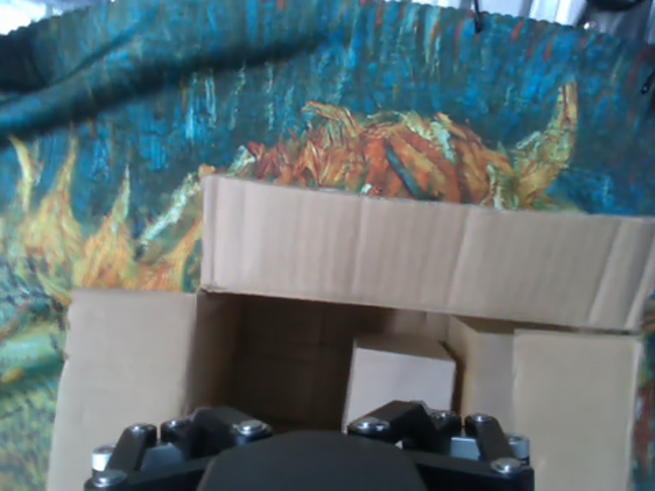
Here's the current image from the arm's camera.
Operator: Tell me if the spot at pixel (419, 143) is beyond 200 mm from the camera. Return a boolean.
Robot: true
Operator: depth from camera for the spot at pixel (262, 401)
(Unit: mm)
Robot: about 422 mm
Operator: Depth to the spot at pixel (430, 21), please. (Unit: mm)
Robot: about 407 mm
Operator: what depth is the spot at pixel (105, 250) at
(Unit: mm)
Robot: about 422 mm
Operator: Depth order question: does the spot at pixel (90, 162) come after the spot at pixel (476, 310) going away from the camera? Return a boolean.
Robot: true
